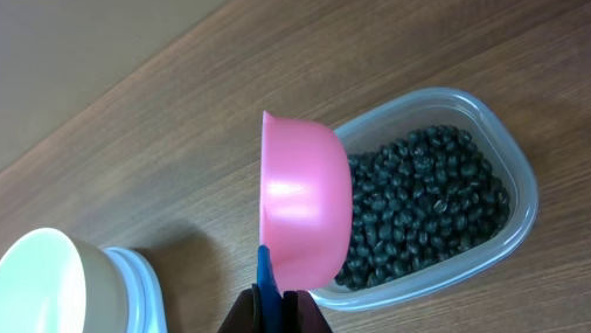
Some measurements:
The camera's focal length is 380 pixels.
Work out how far the spot at pixel <294, 20> is from the camera's viewpoint.
(A) 0.23 m
(B) 0.07 m
(C) 0.43 m
(D) 0.13 m
Answer: (C)
Please determine how far apart the spot at pixel <157, 123> and the spot at pixel <226, 300> are.
(A) 1.11 m
(B) 0.25 m
(C) 0.52 m
Answer: (B)
More than 0.91 m between the camera and the spot at pixel <285, 23>?
(A) Yes
(B) No
Answer: (B)
What's the z-distance of the spot at pixel <154, 277> from the camera?
(A) 0.39 m
(B) 0.62 m
(C) 0.24 m
(D) 1.00 m
Answer: (A)
camera to the spot at pixel <194, 125> distance pls
(A) 0.45 m
(B) 0.31 m
Answer: (A)
